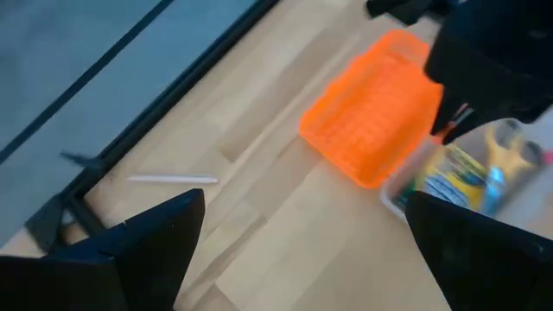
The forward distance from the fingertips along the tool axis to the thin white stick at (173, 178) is 28.1cm.
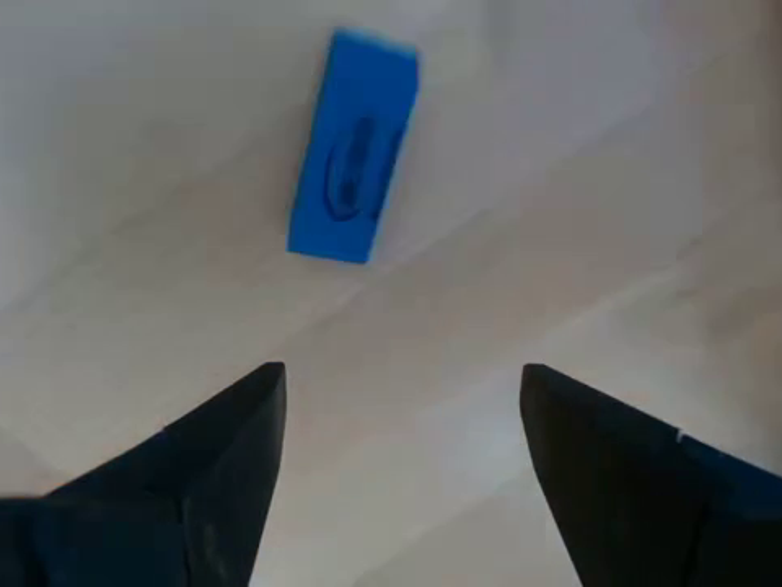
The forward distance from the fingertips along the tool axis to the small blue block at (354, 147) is 3.1cm.
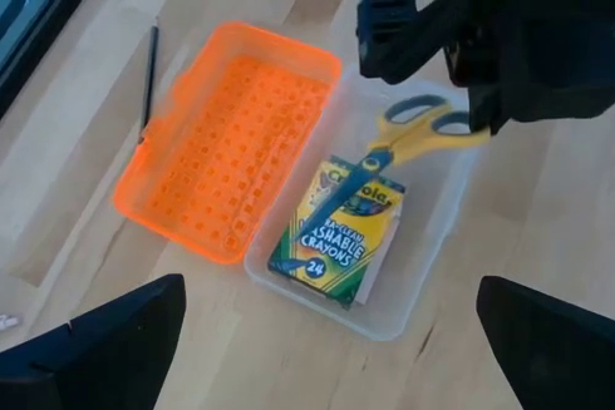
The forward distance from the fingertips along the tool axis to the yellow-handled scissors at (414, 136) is 19.6cm.
